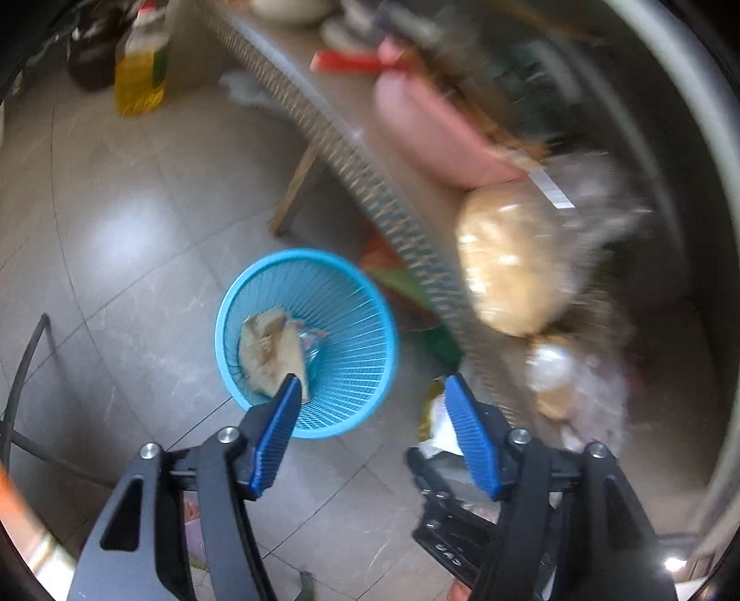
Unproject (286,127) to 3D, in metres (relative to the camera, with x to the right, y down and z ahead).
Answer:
(-0.238, -0.525, 0.666)

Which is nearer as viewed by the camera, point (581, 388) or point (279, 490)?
point (581, 388)

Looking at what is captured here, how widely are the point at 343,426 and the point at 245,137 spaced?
28.26 inches

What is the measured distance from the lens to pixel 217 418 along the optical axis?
444 millimetres

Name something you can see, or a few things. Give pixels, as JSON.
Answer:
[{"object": "dark container", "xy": [90, 63]}]

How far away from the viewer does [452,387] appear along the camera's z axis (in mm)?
113

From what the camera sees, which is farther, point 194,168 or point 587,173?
point 194,168

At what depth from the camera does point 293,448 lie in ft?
1.65

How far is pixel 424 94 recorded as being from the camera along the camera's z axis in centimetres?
21.4

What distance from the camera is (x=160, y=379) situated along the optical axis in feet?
1.33

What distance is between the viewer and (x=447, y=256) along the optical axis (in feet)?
1.00

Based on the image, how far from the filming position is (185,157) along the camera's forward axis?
1.651 ft

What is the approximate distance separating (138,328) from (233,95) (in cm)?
67.3

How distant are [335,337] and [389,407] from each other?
23.7 centimetres

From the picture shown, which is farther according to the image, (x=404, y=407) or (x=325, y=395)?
(x=404, y=407)

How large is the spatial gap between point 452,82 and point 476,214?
0.17 meters

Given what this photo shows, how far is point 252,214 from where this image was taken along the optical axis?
22.48 inches

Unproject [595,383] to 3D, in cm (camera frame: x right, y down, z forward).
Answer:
(34.3, 11.1, 32.3)
